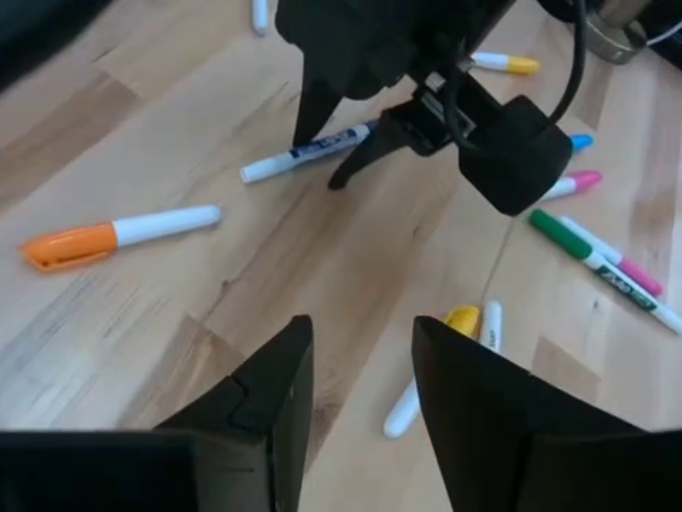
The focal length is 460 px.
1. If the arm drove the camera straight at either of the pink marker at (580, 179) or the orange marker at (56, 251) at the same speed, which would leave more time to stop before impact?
The pink marker.
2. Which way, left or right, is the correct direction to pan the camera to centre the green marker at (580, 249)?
Right.
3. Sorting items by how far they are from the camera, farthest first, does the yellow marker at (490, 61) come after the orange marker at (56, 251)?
No.
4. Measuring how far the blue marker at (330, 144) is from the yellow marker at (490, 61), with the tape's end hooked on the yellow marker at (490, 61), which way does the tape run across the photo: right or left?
Left.
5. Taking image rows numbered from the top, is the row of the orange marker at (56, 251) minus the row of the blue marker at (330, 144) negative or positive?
Positive.
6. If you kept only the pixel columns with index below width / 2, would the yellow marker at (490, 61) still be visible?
No.
